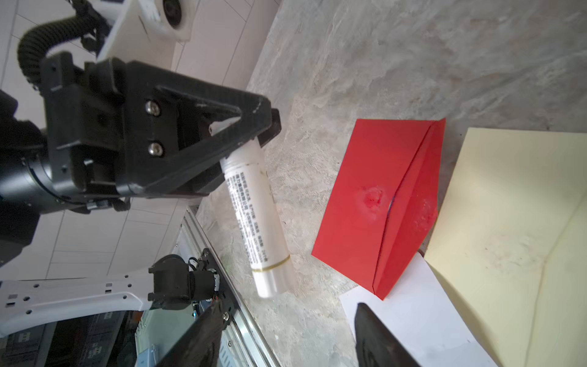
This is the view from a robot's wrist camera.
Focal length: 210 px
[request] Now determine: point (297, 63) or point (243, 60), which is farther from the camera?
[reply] Point (243, 60) lies farther out.
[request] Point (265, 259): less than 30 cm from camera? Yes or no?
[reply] yes
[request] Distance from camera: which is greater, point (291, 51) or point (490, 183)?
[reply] The farther one is point (291, 51).
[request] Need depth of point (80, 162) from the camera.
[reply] Maybe 9.4 cm.
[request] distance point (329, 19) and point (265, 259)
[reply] Roughly 49.7 cm.
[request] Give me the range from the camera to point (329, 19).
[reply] 45.0 cm, roughly.
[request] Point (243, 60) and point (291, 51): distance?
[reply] That's roughly 21.2 cm.
